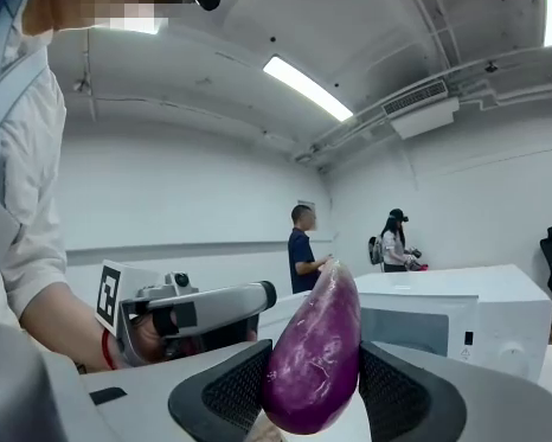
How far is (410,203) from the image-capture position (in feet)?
7.790

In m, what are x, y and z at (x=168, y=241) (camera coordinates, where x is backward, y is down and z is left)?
(-2.108, 0.206, 1.317)

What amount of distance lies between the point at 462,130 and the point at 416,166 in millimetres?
936

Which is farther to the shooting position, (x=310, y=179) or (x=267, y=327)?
(x=310, y=179)

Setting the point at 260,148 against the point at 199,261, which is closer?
the point at 199,261

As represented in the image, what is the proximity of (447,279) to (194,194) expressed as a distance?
2614mm

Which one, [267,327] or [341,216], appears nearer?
[267,327]

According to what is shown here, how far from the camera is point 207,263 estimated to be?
2324 mm

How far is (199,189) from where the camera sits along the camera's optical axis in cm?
243.9

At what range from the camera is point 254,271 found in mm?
2611

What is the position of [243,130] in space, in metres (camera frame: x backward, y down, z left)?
(-2.751, -1.391, 0.530)

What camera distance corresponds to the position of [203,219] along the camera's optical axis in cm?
237.9

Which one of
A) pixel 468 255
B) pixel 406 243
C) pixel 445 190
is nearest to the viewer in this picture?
pixel 468 255

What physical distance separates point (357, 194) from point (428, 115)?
5.913 ft

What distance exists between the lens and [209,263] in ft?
7.650

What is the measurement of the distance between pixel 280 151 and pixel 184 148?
159.9cm

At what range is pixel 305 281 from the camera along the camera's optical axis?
126.5cm

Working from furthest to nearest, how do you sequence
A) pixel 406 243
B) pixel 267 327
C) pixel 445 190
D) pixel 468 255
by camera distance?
pixel 406 243 > pixel 445 190 > pixel 468 255 > pixel 267 327

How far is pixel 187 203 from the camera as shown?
7.623 ft

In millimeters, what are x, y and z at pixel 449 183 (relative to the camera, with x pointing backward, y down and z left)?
(-1883, -686, -2463)

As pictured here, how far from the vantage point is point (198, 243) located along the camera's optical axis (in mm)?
2288

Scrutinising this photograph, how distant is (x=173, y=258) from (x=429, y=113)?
148.76 inches

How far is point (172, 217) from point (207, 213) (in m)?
0.452
